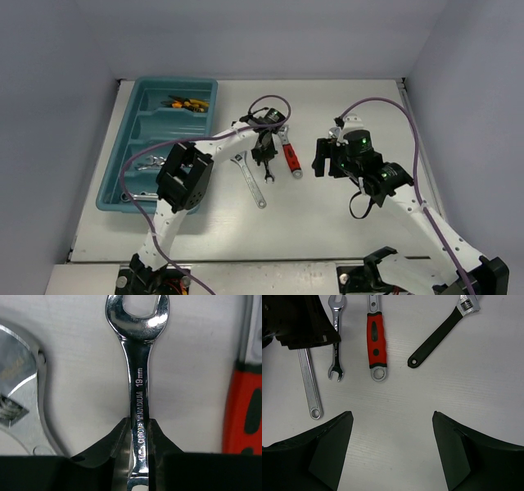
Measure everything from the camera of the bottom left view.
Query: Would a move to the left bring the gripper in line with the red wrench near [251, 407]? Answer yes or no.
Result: No.
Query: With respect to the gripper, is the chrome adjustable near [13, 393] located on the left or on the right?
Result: The answer is left.
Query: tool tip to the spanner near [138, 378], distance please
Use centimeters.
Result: Close to 4.0 centimeters.
